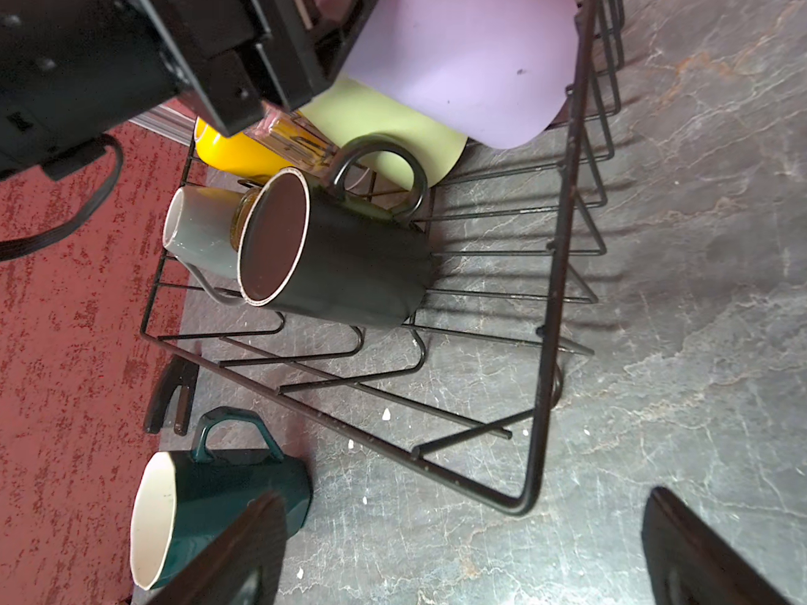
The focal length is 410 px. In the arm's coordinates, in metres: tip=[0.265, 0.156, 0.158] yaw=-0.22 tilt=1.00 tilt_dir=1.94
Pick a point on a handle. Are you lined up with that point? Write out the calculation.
Handle: at (223, 414)
Spot straight below the gripper: (531, 498)
Offset right in the picture ≈ -0.281 m
Offset up in the picture ≈ 0.023 m
Picture right, in the arm's axes = (cos(yaw), sin(yaw)) = (cos(-0.22), sin(-0.22)) = (0.976, -0.218)
Picture up, in the arm's axes = (-sin(yaw), cos(yaw)) = (0.218, 0.976)
Move = offset right × picture right + offset up × picture up = -0.281 × (0.976, -0.218) + 0.023 × (0.218, 0.976) = (-0.269, 0.084) m
Goal = tip + move = (0.265, 0.156) + (-0.269, 0.084) = (-0.004, 0.240) m
Length of the move = √((-0.269)² + 0.084²) = 0.282 m
Lined up (within 0.02 m)? 0.282 ≥ 0.02, so no
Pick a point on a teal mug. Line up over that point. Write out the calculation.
Teal mug: at (198, 488)
Spot straight below the gripper: (531, 498)
Offset right in the picture ≈ -0.281 m
Offset up in the picture ≈ -0.024 m, ignoring height (the point only appears above the landing spot because of the viewpoint)
Picture right, in the arm's axes = (cos(yaw), sin(yaw)) = (cos(-0.22), sin(-0.22)) = (0.976, -0.218)
Picture up, in the arm's axes = (-sin(yaw), cos(yaw)) = (0.218, 0.976)
Move = offset right × picture right + offset up × picture up = -0.281 × (0.976, -0.218) + (-0.024) × (0.218, 0.976) = (-0.279, 0.038) m
Goal = tip + move = (0.265, 0.156) + (-0.279, 0.038) = (-0.014, 0.194) m
Length of the move = √((-0.279)² + 0.038²) = 0.282 m
Lined up to begin with (within 0.02 m)? 0.282 ≥ 0.02, so no
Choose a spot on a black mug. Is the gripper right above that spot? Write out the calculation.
Black mug: at (333, 256)
Spot straight below the gripper: (531, 498)
Offset right in the picture ≈ -0.124 m
Offset up in the picture ≈ 0.101 m
Picture right, in the arm's axes = (cos(yaw), sin(yaw)) = (cos(-0.22), sin(-0.22)) = (0.976, -0.218)
Picture up, in the arm's axes = (-sin(yaw), cos(yaw)) = (0.218, 0.976)
Move = offset right × picture right + offset up × picture up = -0.124 × (0.976, -0.218) + 0.101 × (0.218, 0.976) = (-0.099, 0.126) m
Goal = tip + move = (0.265, 0.156) + (-0.099, 0.126) = (0.166, 0.282) m
Length of the move = √((-0.099)² + 0.126²) = 0.160 m
Lined up (within 0.02 m)? 0.160 ≥ 0.02, so no
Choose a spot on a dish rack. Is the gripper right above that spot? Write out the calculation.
Dish rack: at (508, 208)
Spot straight below the gripper: (531, 498)
Offset right in the picture ≈ -0.078 m
Offset up in the picture ≈ 0.155 m
Picture right, in the arm's axes = (cos(yaw), sin(yaw)) = (cos(-0.22), sin(-0.22)) = (0.976, -0.218)
Picture up, in the arm's axes = (-sin(yaw), cos(yaw)) = (0.218, 0.976)
Move = offset right × picture right + offset up × picture up = -0.078 × (0.976, -0.218) + 0.155 × (0.218, 0.976) = (-0.042, 0.168) m
Goal = tip + move = (0.265, 0.156) + (-0.042, 0.168) = (0.223, 0.324) m
Length of the move = √((-0.042)² + 0.168²) = 0.173 m
Lined up (within 0.02 m)? 0.173 ≥ 0.02, so no
